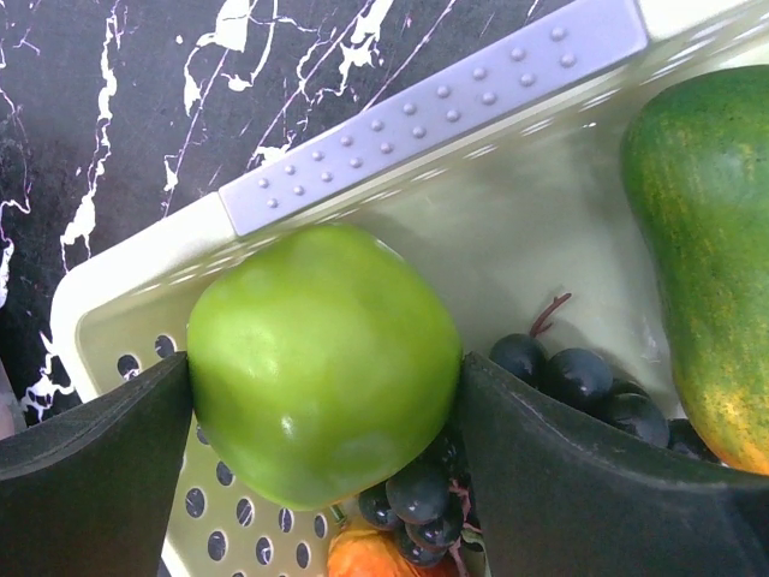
> How far to the side of the end effector does the cream basket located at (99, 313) lie? Use a full sentence.
The horizontal offset in the image from the tool tip to the cream basket is 5.8 cm to the left.
> What depth would a depth sensor at the camera report for the mango? Use a full sentence.
As far as I can tell, the mango is 10.4 cm from the camera.
> Is the mango further left than the gripper is? (Y/N)
N
> How far the fingers are from the green apple? Tell me briefly.
Distance from the fingertips to the green apple: 3.1 cm.
